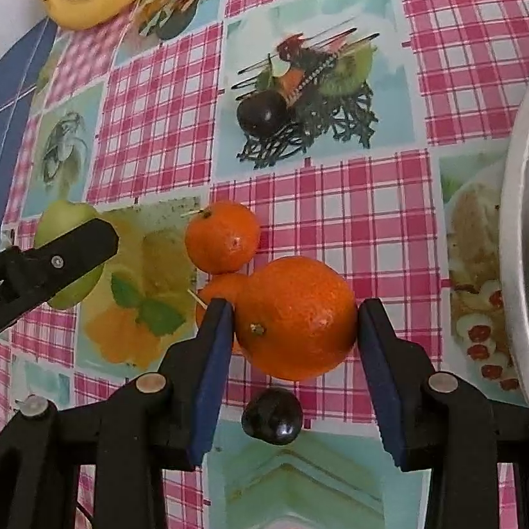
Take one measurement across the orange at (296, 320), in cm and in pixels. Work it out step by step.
Real size ~ 3.9 cm
Edge pixels: (296, 256), (296, 381)
Size in pixels = 381 - 256 = 125 px
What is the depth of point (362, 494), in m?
0.140
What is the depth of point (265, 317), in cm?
10.9
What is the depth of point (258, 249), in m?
0.196
